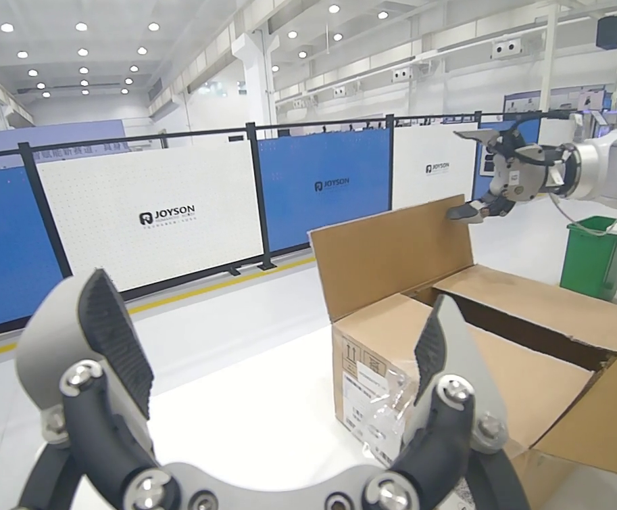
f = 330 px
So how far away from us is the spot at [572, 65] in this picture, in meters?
about 5.19 m

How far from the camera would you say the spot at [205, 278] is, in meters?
about 2.61 m

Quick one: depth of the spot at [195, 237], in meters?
about 2.37 m

